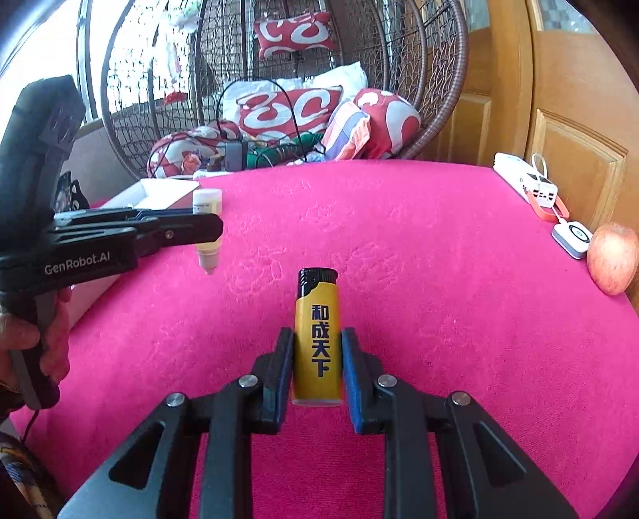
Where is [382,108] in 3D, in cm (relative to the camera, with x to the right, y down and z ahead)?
(12.2, -29.8, 37.1)

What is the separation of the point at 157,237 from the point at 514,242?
33.1 centimetres

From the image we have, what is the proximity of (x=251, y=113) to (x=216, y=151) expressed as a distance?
0.822 ft

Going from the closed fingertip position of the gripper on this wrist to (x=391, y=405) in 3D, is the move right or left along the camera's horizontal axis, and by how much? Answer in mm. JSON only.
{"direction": "right", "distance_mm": 23}

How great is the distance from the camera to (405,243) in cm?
23.5

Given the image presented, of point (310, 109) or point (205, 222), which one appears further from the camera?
point (310, 109)

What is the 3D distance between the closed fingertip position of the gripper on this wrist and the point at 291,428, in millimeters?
59

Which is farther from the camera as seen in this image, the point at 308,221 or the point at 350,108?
the point at 350,108

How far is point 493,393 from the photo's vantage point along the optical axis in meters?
0.12

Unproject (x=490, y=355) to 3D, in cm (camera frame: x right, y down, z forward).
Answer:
(12.2, 6.0, 13.5)

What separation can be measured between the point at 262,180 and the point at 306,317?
345mm

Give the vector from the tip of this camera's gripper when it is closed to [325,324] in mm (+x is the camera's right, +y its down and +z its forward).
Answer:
(3, -11, -15)

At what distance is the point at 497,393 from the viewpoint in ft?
0.37

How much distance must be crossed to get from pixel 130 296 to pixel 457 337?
0.32 m

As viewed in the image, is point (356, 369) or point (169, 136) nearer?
point (356, 369)

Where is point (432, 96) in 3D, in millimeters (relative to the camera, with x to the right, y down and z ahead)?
(279, -421, 435)

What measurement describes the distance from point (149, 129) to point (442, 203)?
84.7 cm

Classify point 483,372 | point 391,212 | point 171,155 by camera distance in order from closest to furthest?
point 483,372 < point 391,212 < point 171,155

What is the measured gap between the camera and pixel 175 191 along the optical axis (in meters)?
0.38

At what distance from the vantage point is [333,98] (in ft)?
2.29

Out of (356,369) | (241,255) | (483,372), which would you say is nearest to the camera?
(356,369)

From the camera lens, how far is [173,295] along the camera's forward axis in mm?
216

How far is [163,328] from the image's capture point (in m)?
0.19

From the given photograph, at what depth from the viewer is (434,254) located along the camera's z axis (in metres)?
0.22

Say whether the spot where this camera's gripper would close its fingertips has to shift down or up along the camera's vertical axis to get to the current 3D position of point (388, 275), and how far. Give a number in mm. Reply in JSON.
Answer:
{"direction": "up", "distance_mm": 32}

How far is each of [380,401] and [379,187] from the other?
31.2 cm

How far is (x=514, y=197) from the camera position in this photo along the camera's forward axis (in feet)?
0.96
